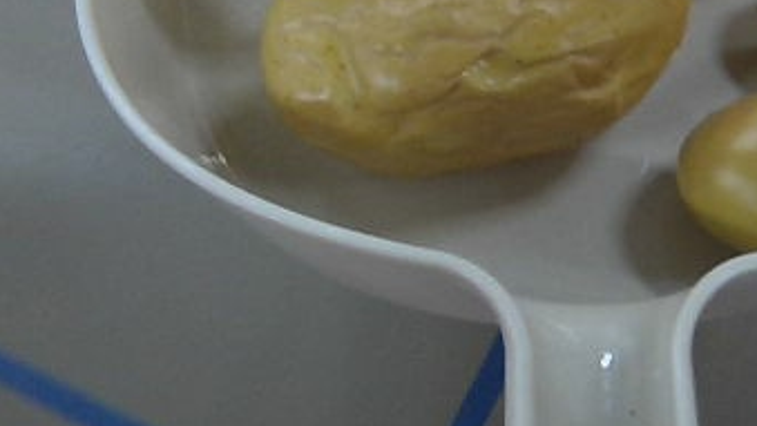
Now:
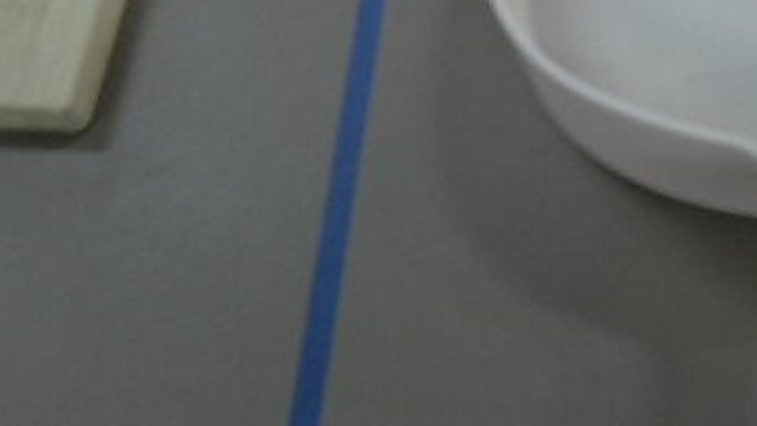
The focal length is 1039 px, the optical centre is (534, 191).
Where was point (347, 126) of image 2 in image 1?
hidden
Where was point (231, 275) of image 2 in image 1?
hidden
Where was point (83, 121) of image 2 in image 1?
hidden
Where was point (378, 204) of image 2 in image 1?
hidden
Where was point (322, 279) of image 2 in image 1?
hidden
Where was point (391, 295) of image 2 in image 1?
hidden
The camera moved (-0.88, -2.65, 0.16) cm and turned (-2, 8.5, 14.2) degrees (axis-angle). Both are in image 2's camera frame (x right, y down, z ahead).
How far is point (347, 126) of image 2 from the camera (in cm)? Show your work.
Match in image 1: hidden, so can't triangulate
Depth ≈ 38.8 cm
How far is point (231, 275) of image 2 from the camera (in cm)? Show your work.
Match in image 1: hidden, so can't triangulate
Depth ≈ 36.6 cm
